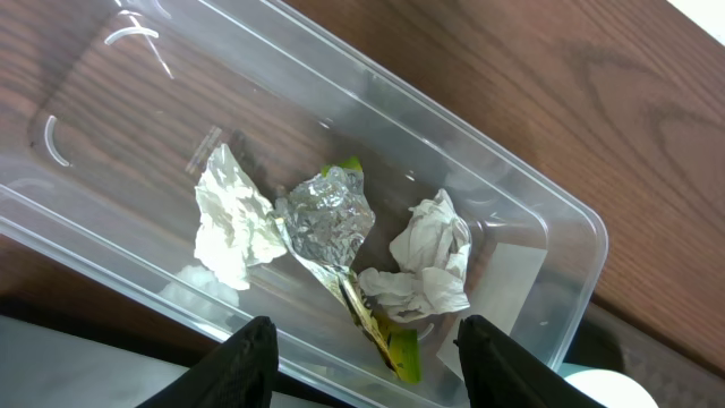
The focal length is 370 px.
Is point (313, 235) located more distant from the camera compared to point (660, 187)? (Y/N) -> N
